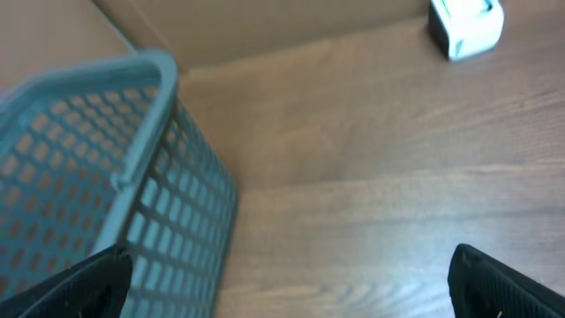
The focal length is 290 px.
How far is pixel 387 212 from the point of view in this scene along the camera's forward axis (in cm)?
43.6

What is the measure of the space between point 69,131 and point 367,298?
0.519 metres

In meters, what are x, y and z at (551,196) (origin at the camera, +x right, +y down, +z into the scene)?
(0.359, 0.049, 0.380)

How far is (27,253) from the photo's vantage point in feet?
1.327

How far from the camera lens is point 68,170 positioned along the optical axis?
462 mm

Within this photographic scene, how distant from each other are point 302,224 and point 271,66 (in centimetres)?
40.1

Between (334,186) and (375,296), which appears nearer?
(375,296)

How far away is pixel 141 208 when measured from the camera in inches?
10.53

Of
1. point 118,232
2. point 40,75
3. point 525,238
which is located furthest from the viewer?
point 40,75

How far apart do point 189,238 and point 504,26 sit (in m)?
0.670

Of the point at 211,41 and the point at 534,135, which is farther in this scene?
the point at 211,41

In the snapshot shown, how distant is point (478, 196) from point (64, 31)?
2.799ft

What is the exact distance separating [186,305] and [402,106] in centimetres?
46.6

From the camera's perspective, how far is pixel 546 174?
0.395m

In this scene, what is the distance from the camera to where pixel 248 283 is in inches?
17.53

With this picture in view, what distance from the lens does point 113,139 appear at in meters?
0.487

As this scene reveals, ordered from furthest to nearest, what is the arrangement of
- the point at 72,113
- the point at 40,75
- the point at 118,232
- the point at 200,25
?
1. the point at 200,25
2. the point at 72,113
3. the point at 40,75
4. the point at 118,232

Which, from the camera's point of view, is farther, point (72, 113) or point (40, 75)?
point (72, 113)

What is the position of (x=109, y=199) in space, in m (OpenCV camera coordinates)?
(-0.321, 0.072, 0.524)

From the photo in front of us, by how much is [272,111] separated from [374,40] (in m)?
0.276

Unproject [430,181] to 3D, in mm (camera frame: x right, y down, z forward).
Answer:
(226, 33, 438)

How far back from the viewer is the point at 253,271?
0.452 metres

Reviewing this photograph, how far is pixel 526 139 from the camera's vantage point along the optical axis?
1.399 ft
